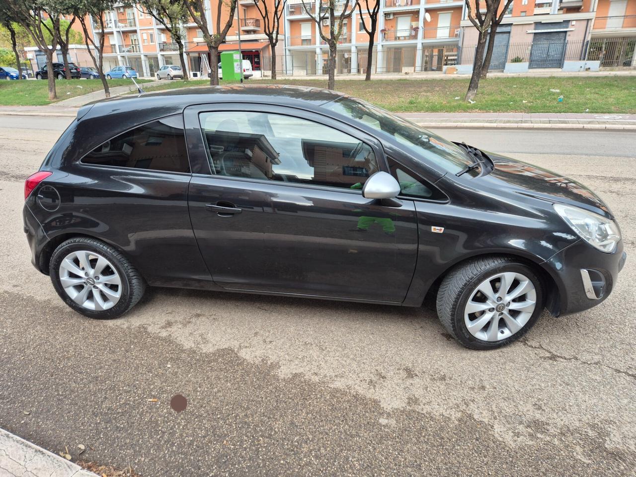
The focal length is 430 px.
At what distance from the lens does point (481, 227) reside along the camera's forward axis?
2.64m

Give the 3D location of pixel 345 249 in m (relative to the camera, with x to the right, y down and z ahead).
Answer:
(0.18, 0.07, 2.84)

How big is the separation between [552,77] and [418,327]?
25.9 metres

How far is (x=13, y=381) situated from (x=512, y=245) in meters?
3.21

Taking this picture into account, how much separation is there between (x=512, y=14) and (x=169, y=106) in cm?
4558

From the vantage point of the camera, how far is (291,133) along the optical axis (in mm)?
2918

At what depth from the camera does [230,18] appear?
2256cm

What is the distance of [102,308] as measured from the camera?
3322mm

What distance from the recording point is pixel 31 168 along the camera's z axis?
28.3 feet

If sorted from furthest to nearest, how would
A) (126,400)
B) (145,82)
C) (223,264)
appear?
1. (145,82)
2. (223,264)
3. (126,400)

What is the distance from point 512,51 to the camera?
3962cm

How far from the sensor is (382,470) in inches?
82.0

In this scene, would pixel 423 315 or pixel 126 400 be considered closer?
pixel 126 400

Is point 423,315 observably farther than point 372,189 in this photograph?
Yes

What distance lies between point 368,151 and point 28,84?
38.3 metres

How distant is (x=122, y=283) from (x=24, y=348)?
768 millimetres

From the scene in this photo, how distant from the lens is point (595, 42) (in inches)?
1481

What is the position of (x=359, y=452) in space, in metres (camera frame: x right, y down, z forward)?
(0.21, 1.08, 2.18)

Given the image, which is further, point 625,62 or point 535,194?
point 625,62

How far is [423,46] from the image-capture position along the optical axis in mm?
46125

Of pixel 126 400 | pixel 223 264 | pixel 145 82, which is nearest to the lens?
pixel 126 400

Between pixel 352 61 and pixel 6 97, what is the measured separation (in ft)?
115

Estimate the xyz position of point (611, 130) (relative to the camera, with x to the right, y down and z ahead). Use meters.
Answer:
(8.27, -3.03, 12.23)
